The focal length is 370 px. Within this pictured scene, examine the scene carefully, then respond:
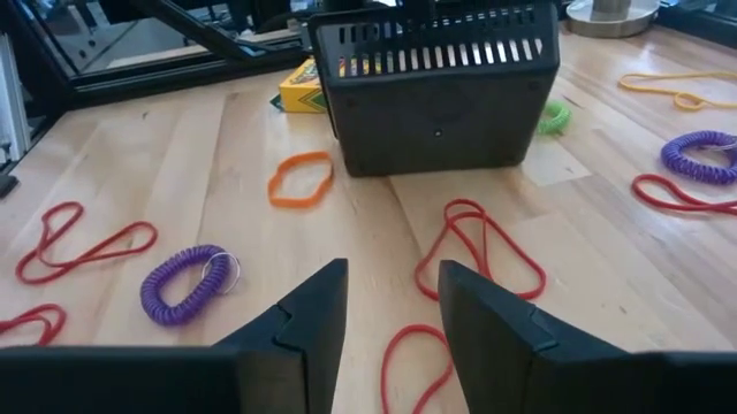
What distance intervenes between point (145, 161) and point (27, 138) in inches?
6.38

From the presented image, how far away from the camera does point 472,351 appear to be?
0.083 meters

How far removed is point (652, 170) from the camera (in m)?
0.251

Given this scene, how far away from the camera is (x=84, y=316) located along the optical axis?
0.210m

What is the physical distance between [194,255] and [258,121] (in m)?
0.180

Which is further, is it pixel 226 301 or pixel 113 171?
pixel 113 171

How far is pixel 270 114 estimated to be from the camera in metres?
0.377

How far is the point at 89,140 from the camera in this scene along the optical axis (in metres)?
0.379

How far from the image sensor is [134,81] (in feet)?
1.463

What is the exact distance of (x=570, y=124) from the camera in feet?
1.000

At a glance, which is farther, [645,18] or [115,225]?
[645,18]

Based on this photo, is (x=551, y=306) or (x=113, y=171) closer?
(x=551, y=306)

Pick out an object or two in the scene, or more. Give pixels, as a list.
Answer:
- purple ring (184, 283)

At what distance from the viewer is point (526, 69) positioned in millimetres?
208

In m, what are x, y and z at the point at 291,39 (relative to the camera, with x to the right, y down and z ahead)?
(-0.100, -0.228, 0.499)

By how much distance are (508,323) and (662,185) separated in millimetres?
241

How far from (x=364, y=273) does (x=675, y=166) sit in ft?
0.726

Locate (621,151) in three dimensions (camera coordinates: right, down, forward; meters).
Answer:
(0.187, -0.043, 0.271)
